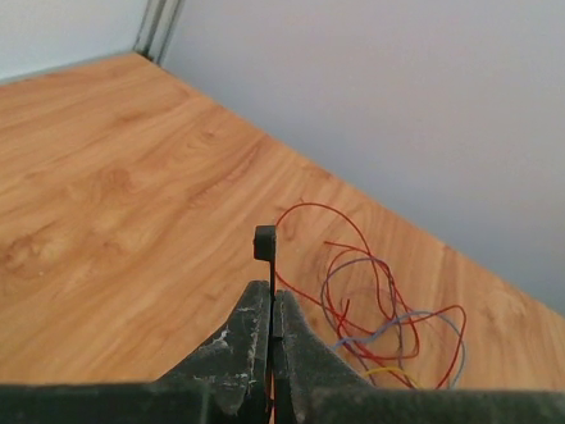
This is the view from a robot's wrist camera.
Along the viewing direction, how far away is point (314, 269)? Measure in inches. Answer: 17 inches.
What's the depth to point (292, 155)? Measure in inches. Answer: 24 inches.
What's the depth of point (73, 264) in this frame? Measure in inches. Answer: 12 inches.
